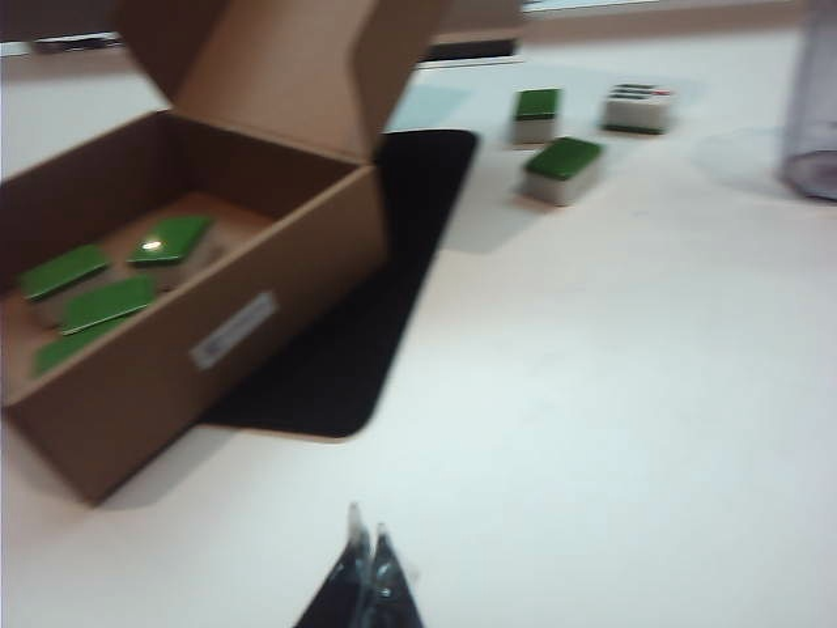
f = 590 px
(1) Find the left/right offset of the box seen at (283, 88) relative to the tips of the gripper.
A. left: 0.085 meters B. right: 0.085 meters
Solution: A
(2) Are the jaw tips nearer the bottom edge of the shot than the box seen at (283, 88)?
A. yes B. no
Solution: A
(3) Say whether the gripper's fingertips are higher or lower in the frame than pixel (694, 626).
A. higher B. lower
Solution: A
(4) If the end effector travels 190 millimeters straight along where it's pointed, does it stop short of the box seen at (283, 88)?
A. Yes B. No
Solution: A
